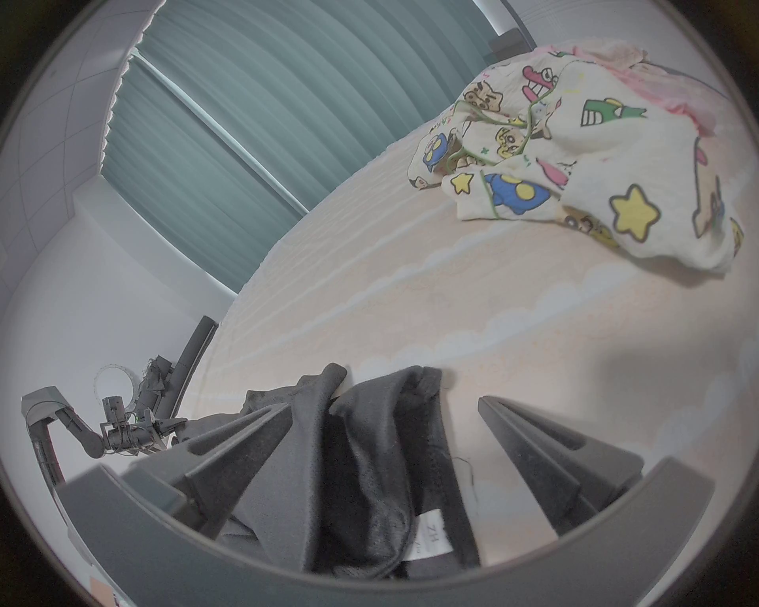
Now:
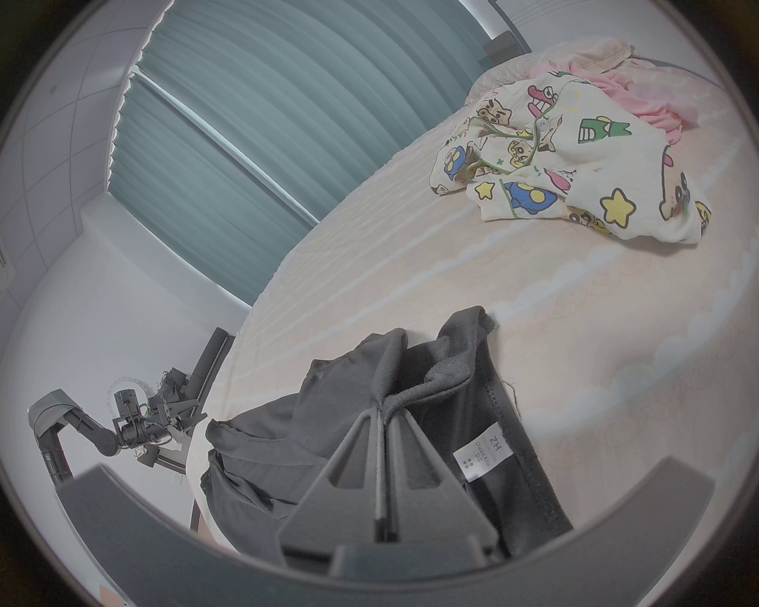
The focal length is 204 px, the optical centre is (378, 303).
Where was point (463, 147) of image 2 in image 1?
[445, 135]
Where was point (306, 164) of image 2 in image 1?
[298, 153]
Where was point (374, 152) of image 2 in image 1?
[369, 143]
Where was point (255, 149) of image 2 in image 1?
[247, 135]
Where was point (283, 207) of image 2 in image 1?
[273, 196]
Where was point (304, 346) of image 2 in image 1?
[266, 349]
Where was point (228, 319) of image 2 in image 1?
[214, 307]
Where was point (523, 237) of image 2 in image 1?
[504, 243]
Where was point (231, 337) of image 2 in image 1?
[216, 326]
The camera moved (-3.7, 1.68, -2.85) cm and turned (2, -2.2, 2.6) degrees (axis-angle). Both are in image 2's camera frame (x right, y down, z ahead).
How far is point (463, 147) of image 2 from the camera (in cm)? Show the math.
In image 1: (445, 135)
Lens distortion: too large to triangulate
Depth by eye ≈ 21.9 cm
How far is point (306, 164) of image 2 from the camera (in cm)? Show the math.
In image 1: (298, 153)
Lens distortion: too large to triangulate
Depth by eye ≈ 126.3 cm
